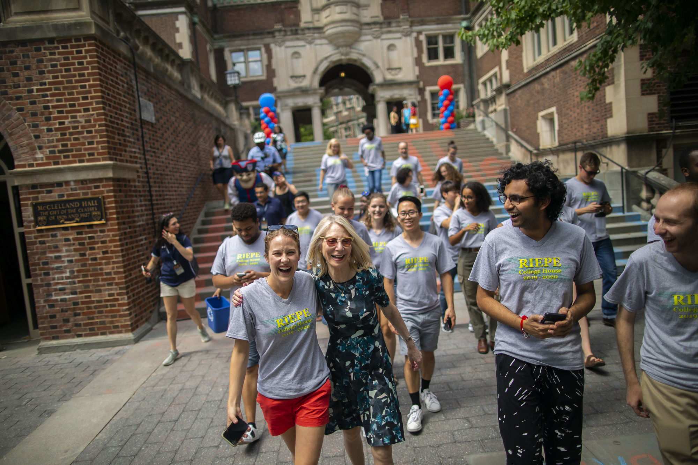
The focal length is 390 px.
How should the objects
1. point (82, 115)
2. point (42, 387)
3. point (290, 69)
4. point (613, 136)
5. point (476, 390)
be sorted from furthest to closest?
point (290, 69) → point (613, 136) → point (82, 115) → point (42, 387) → point (476, 390)

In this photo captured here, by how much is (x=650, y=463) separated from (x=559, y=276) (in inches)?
67.4

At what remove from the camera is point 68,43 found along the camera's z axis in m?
5.73

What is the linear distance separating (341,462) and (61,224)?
5.53 meters

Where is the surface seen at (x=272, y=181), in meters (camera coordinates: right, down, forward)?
(-1.55, -1.02, 7.82)

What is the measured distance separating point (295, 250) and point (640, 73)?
1067 cm

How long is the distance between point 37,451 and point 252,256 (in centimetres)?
254

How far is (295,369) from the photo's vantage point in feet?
7.69

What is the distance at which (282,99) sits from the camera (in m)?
23.7

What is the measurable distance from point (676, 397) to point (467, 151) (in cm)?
1406

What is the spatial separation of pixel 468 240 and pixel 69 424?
4.72 meters

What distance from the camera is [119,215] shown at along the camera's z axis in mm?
6094

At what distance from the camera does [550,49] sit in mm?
13227

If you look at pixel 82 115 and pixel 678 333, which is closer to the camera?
pixel 678 333

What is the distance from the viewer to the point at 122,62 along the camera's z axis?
6.54m

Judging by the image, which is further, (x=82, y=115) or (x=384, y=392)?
(x=82, y=115)

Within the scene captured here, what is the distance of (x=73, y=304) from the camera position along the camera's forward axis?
6.00m

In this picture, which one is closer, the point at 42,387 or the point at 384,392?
the point at 384,392

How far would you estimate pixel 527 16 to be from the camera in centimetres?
472

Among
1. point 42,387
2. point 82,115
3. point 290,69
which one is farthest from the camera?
point 290,69

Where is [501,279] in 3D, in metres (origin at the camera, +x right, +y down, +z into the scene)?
(0.90, 0.28, 2.29)

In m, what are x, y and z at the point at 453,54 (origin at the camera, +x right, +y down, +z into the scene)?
(6.61, -11.24, 24.52)

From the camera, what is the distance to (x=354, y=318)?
7.95 ft
